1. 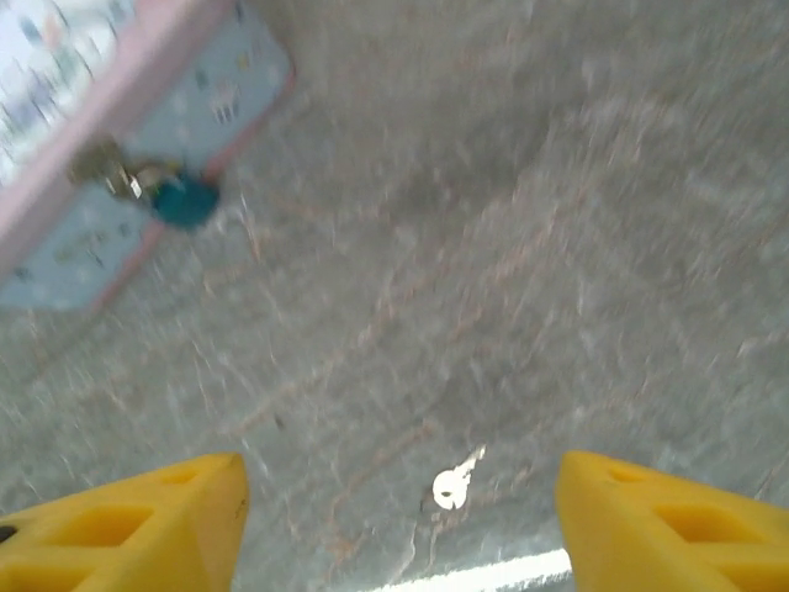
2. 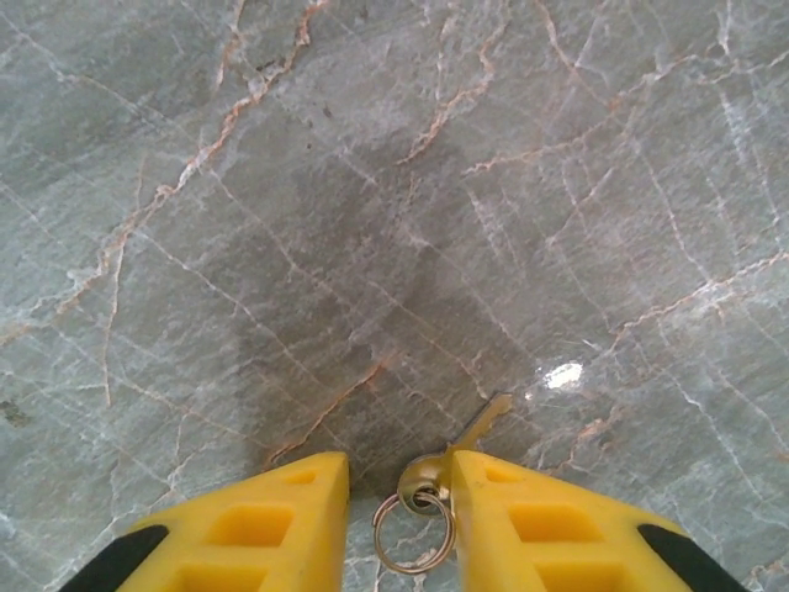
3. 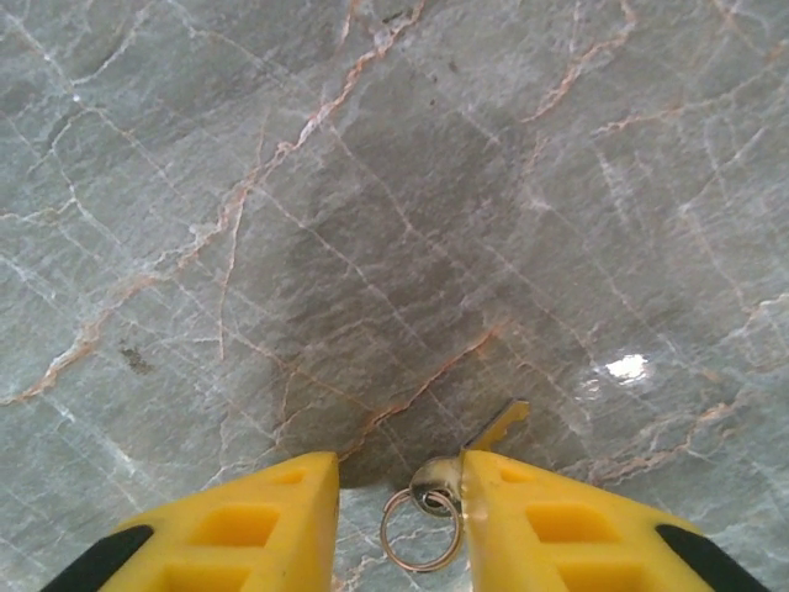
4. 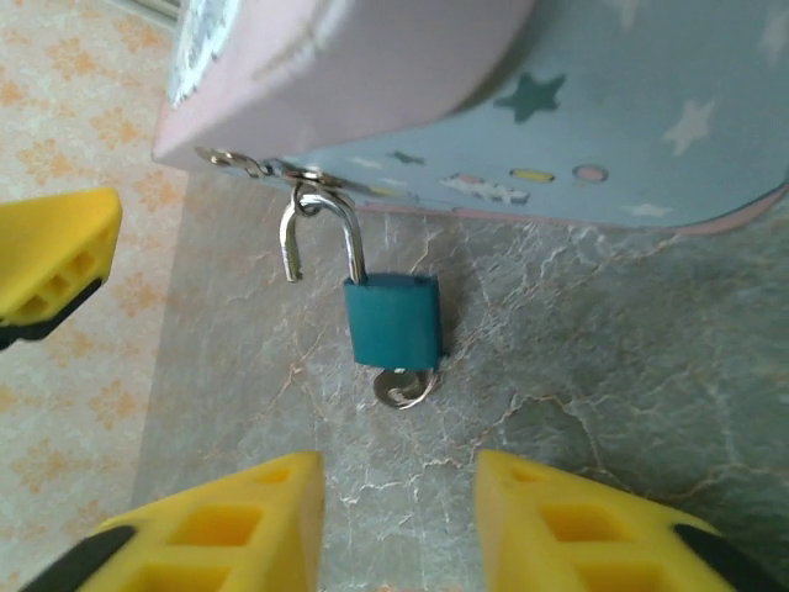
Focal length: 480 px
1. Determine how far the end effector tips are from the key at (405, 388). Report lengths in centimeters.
about 4.5 centimeters
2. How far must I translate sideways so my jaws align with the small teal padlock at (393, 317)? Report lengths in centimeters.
left by 0.2 centimeters
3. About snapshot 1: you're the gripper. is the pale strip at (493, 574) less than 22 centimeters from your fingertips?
yes
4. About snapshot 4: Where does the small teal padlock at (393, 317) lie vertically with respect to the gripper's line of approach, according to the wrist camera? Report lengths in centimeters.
up by 1.5 centimeters
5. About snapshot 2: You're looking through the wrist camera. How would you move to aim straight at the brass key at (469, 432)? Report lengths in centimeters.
right by 1.3 centimeters / up by 0.7 centimeters
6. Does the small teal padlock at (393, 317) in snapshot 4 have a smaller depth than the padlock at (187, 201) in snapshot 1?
yes
